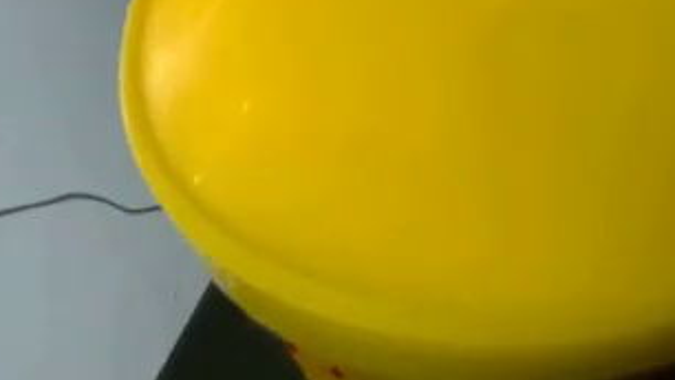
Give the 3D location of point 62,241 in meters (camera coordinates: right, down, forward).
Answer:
(-0.499, 0.092, 1.417)

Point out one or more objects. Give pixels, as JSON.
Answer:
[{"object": "lid", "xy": [512, 56]}]

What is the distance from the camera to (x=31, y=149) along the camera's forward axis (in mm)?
1533

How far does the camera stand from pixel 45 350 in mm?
1326

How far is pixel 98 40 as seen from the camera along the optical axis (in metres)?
1.631

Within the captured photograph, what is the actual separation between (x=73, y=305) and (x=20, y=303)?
103 millimetres

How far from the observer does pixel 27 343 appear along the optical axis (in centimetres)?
133.9

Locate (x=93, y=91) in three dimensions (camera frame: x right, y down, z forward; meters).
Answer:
(-0.501, -0.206, 1.566)

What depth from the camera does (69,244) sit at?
1.410 metres

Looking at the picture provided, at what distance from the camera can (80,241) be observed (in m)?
1.407

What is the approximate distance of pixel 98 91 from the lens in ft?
5.128

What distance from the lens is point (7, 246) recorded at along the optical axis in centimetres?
144.1
